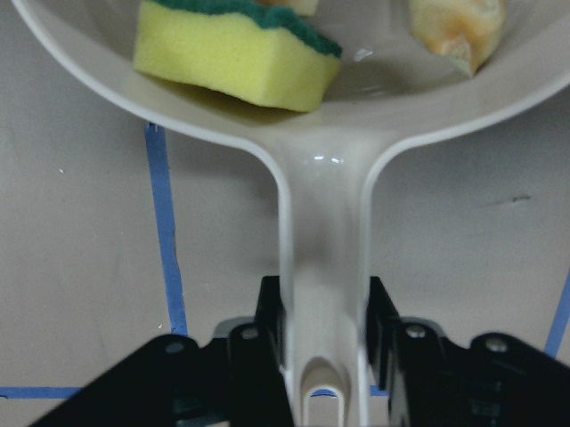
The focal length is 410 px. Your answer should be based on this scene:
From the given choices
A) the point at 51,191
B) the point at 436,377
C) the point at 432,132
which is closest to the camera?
the point at 436,377

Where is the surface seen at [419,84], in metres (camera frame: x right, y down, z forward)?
(0.054, -0.053, 0.170)

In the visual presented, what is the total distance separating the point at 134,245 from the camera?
224mm

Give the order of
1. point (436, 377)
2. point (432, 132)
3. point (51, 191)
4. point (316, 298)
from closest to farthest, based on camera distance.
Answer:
point (436, 377) < point (432, 132) < point (316, 298) < point (51, 191)

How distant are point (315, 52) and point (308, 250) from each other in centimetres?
7.1

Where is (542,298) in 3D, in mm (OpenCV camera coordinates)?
(149, 50, 241)

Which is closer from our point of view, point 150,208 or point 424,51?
point 424,51

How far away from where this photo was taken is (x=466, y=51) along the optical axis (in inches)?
5.55

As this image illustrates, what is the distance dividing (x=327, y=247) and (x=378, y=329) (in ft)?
0.136

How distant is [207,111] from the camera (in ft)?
0.487

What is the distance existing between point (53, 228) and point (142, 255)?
0.048 meters

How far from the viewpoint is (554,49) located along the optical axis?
0.439ft

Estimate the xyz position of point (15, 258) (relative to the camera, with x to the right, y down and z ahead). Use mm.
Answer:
(-149, 25, 223)

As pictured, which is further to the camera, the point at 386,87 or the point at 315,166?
the point at 386,87

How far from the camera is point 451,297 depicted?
0.240 m

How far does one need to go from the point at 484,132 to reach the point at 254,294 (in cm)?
15.0

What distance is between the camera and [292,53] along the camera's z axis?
0.133 metres

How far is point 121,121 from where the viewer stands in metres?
0.205

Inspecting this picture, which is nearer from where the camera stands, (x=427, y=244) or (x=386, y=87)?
(x=386, y=87)

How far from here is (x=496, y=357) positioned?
9.8cm

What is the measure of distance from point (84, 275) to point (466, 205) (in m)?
0.214

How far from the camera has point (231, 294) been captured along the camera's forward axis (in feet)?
0.768
